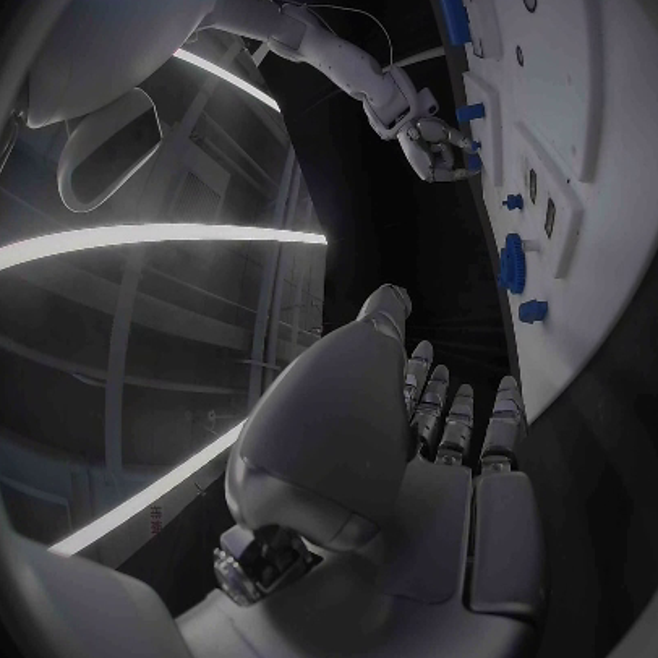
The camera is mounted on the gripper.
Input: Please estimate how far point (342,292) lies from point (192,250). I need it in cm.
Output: Approximately 167.4 cm.
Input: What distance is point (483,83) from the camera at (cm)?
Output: Looks like 14.3 cm.
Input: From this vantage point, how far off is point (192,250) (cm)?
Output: Maybe 206.9 cm.
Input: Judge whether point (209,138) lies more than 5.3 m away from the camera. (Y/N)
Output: N
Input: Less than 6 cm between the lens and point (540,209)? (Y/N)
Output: N
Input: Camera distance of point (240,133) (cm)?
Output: 248.5 cm.
